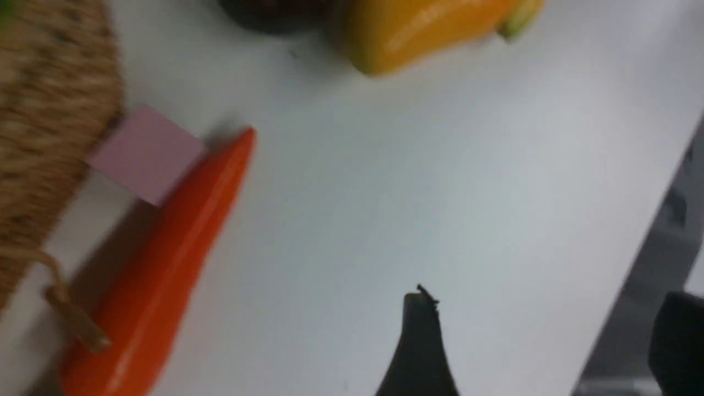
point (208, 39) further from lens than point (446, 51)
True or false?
false
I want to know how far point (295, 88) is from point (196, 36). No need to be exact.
59 mm
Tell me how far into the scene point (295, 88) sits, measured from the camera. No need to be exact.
282 mm
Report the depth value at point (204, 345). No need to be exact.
251 mm
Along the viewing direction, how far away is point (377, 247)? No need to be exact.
284 mm
